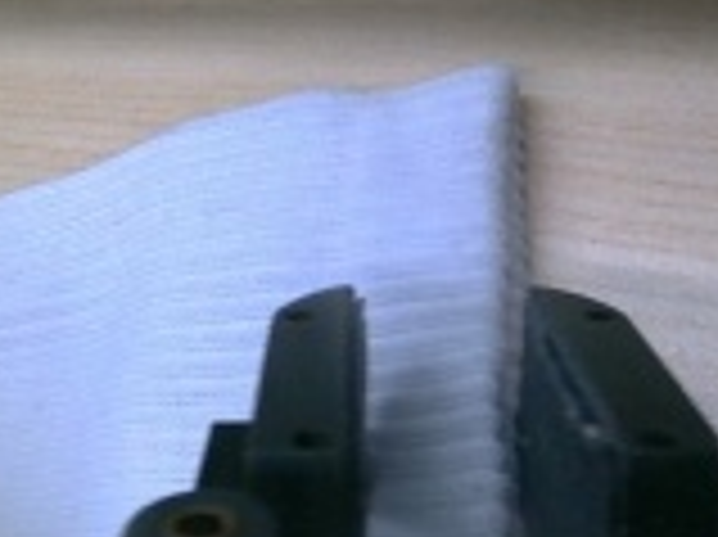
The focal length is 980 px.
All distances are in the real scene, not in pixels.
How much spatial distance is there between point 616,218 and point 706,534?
5.4cm

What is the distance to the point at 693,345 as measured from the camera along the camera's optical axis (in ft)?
0.357

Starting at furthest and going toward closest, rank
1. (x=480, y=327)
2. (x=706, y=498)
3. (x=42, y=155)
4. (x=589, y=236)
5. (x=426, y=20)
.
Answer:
(x=42, y=155) → (x=426, y=20) → (x=589, y=236) → (x=480, y=327) → (x=706, y=498)

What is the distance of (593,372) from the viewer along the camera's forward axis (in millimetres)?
82

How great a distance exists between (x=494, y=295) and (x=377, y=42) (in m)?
0.058

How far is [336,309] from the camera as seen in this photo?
94 mm

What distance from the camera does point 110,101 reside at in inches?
6.50

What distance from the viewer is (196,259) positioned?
13.0 cm

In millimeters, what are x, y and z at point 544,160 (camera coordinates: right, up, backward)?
(23, 14, -125)

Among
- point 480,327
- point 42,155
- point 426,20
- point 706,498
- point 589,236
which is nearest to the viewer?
point 706,498

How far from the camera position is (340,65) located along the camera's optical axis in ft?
0.480

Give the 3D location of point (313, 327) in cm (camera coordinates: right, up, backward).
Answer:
(-0.4, -0.5, -9.1)

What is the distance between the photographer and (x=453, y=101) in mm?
122

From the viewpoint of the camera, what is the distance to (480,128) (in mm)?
121

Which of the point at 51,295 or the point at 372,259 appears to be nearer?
the point at 372,259

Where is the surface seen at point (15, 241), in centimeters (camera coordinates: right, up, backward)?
(-5.6, 0.4, -16.0)

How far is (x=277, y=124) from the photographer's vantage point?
132mm

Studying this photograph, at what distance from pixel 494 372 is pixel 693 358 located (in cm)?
2.6

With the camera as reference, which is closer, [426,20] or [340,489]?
[340,489]

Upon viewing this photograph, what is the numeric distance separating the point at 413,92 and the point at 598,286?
0.110 ft

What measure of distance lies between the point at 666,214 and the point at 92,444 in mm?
78

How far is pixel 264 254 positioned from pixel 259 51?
0.045 m

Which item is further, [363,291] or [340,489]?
[363,291]
